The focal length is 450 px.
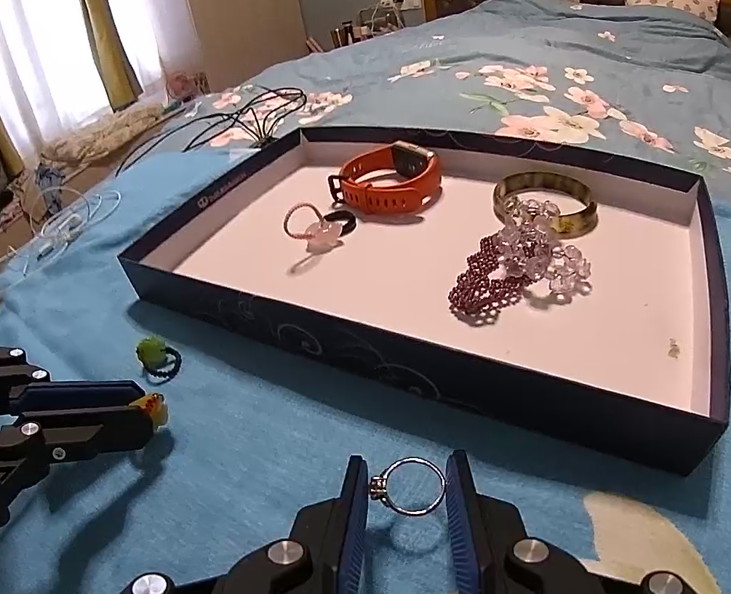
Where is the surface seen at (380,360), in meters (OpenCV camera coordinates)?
(0.005, 0.023, 0.158)

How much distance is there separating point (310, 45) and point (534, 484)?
121.95 inches

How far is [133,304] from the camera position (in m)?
0.249

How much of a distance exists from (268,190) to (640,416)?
293 millimetres

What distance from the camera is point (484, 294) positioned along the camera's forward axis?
0.637 ft

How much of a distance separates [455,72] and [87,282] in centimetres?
62.2

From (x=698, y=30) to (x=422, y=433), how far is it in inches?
74.54

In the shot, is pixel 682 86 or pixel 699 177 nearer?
pixel 699 177

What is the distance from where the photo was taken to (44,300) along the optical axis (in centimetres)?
28.9

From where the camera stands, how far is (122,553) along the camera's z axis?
0.419ft

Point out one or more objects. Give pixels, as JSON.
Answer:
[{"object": "silver ring", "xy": [411, 487]}]

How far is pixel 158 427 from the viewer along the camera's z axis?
6.24 inches

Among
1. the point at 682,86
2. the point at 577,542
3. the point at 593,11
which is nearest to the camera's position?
the point at 577,542

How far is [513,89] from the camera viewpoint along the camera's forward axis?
59.1cm

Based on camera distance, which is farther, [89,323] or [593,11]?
[593,11]

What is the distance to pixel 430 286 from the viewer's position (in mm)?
208

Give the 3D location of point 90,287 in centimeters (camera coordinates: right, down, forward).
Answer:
(-20.1, -1.4, 28.3)

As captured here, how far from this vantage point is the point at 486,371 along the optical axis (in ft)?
0.431
